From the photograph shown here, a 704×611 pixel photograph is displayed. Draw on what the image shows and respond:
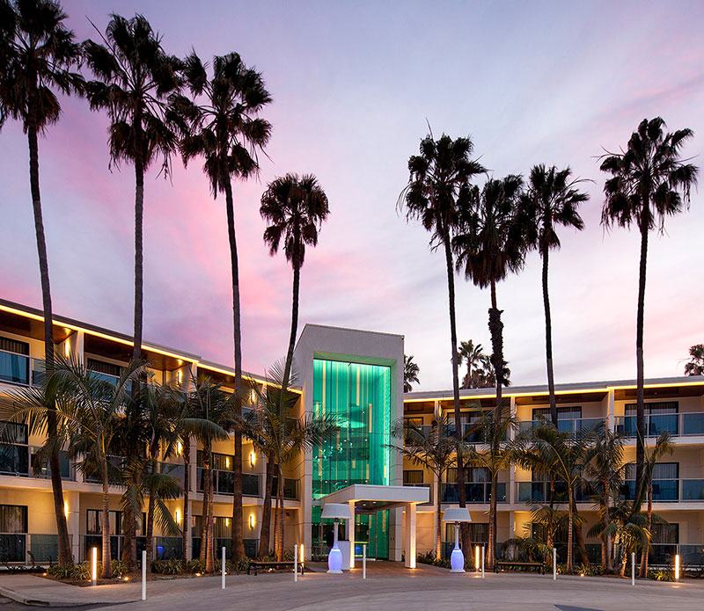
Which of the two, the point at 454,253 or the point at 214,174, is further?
the point at 454,253

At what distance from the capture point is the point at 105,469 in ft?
76.2

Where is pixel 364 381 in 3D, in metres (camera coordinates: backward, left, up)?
(-40.19, -0.65, -3.93)

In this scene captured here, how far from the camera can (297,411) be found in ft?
135

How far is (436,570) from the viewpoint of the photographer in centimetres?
3125

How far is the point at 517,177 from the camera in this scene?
3675 centimetres

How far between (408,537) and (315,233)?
14.0m

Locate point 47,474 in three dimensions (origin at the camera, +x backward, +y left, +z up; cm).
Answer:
(-2830, 1099, -611)

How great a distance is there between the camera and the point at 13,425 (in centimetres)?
2441

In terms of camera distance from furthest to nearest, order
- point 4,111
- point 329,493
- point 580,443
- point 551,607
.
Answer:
point 329,493 → point 580,443 → point 4,111 → point 551,607

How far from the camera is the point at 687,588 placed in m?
25.8

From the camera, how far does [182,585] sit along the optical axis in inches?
901

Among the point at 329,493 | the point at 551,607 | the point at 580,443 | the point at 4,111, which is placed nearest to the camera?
the point at 551,607

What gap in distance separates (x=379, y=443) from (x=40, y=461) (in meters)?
19.8

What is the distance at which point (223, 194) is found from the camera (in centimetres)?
3359

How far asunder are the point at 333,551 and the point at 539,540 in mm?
11046

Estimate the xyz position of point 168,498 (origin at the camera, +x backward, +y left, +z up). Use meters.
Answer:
(-25.80, 6.04, -6.35)

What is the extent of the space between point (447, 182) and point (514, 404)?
1280 centimetres

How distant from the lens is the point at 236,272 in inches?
1257

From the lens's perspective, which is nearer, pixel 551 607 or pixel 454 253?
pixel 551 607

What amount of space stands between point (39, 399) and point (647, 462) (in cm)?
2271

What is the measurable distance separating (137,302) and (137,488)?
23.2 feet

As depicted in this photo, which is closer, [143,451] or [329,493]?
[143,451]
